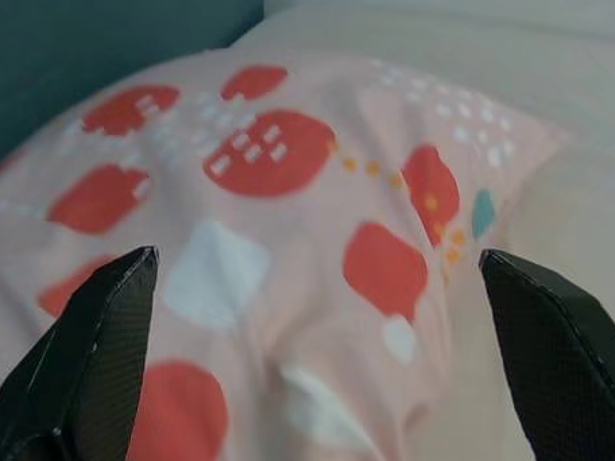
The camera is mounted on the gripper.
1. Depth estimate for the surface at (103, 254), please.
Estimated at 266 mm.
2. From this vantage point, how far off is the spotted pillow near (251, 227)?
Its depth is about 279 mm.
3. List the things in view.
patterned pink fabric item, two black gripper fingers
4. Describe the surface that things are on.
It is a plain, pale, off-white surface with a dark bluish-green area at the upper left.
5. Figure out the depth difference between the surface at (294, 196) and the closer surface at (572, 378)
I'd say 215 mm.
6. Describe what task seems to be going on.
The gripper seems to be reaching to pick up or handle a soft fabric item.
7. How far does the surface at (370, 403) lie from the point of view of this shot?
Roughly 242 mm from the viewpoint.
